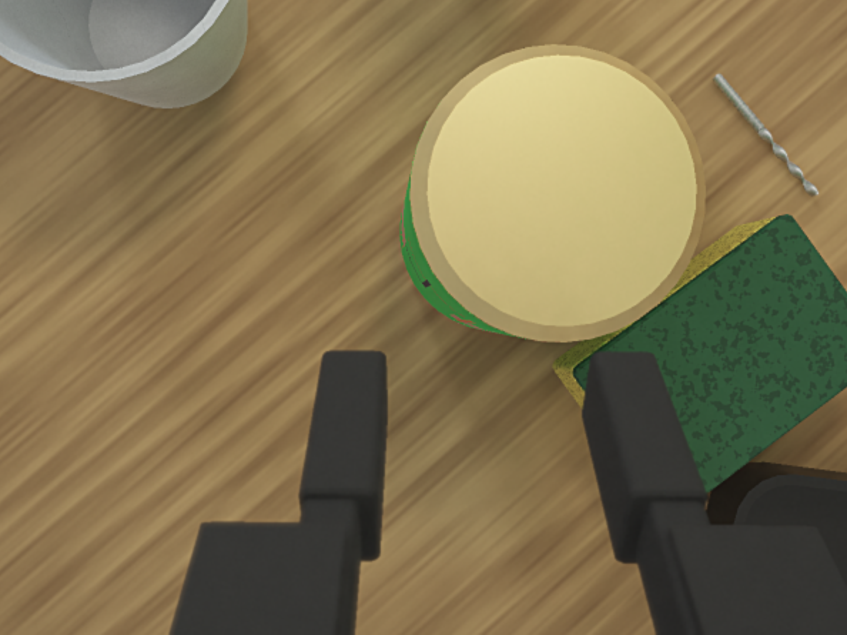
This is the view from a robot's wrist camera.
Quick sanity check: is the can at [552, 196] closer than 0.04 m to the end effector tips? Nope.
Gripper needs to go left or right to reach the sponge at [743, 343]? Right.
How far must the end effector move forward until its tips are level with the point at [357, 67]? 0.201 m.
